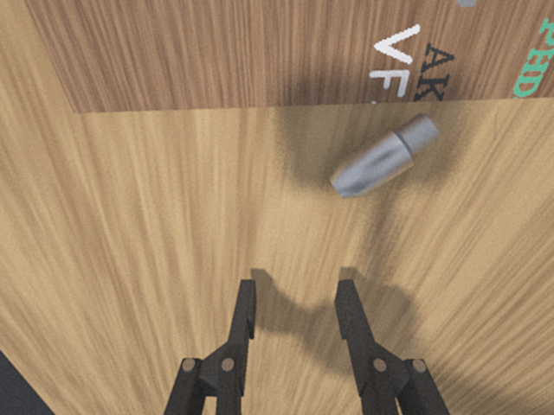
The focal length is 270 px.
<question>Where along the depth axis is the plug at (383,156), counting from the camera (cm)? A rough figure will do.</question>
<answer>10 centimetres</answer>
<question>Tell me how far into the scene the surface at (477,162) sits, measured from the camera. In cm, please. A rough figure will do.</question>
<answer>12 centimetres</answer>
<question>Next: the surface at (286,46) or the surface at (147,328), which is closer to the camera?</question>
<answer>The surface at (286,46)</answer>
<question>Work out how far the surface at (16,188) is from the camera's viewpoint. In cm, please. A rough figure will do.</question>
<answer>12 centimetres</answer>
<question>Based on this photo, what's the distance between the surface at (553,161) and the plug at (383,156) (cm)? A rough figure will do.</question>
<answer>9 centimetres</answer>
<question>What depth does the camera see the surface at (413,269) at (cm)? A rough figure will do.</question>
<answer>16 centimetres</answer>
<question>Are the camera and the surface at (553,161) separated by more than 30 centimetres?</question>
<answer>Nope</answer>
